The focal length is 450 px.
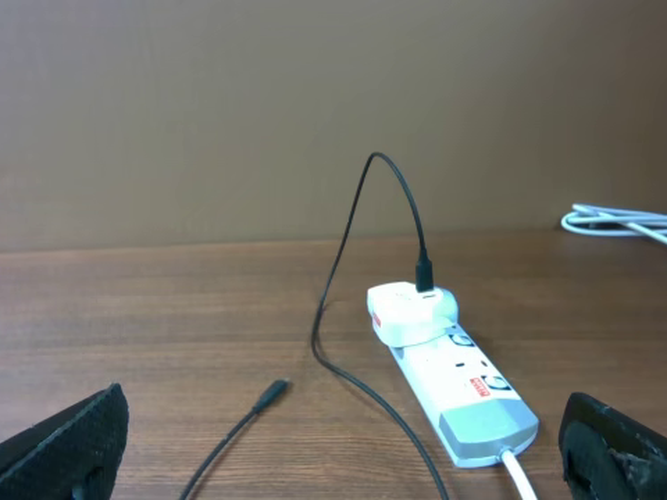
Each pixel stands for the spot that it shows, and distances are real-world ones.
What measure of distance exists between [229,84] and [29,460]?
54.3cm

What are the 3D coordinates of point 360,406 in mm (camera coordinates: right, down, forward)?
(21, 120, 345)

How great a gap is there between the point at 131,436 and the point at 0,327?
0.834ft

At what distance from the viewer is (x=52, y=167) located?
1.971 ft

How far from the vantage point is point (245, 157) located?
0.59 m

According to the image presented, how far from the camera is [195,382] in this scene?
1.249 ft

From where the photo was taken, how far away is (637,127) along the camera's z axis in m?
0.56

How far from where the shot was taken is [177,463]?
307 mm

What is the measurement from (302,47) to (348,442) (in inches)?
17.13

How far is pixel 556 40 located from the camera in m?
0.52

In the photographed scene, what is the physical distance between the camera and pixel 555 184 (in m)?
0.60

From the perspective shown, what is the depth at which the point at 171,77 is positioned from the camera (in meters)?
0.55

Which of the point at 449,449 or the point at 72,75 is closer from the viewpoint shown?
the point at 449,449

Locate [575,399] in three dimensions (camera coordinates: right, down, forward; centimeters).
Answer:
(4.9, 3.0, 8.9)

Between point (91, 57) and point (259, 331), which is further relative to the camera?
point (91, 57)

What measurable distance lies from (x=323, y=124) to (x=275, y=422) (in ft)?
1.22

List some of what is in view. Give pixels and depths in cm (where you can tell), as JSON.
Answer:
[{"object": "socket", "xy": [462, 396], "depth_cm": 31.2}, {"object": "thick white cord", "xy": [662, 228]}]

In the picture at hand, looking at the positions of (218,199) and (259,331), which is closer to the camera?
(259,331)
